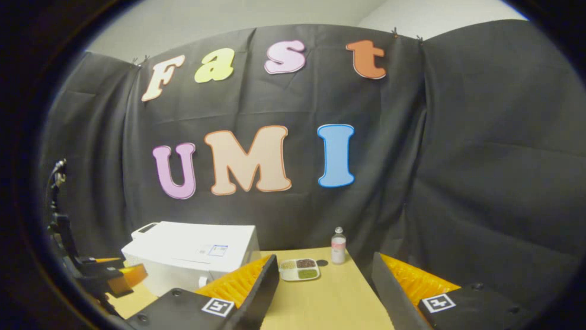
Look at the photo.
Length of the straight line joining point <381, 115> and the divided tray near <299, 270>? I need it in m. About 0.929 m.
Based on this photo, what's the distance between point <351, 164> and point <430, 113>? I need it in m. Straight line: 0.532 m.
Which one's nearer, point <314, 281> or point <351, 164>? The nearer one is point <314, 281>.
